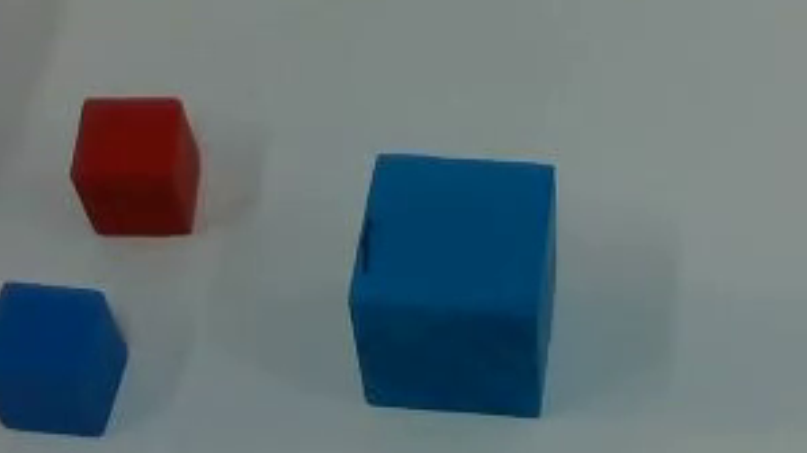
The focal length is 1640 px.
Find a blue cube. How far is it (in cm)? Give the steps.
Position in the image: (457, 238)
Opposite edges: (444, 408), (461, 160)
Size in the image = √((461 − 444)² + (408 − 160)²) = 249 px
Physical size ≈ 6.7 cm
Distance from the camera = focal length × physical size / size in the image = 1640 × 6.7 / 249 = 44.1 cm
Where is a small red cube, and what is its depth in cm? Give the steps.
Position in the image: (133, 160)
Opposite edges: (134, 98), (134, 235)
Size in the image = 235 − 98 = 137 px
Physical size ≈ 4.0 cm
Distance from the camera = focal length × physical size / size in the image = 1640 × 4.0 / 137 = 47.9 cm
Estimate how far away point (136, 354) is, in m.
0.468
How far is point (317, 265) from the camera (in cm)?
48.9
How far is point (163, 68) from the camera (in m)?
0.541
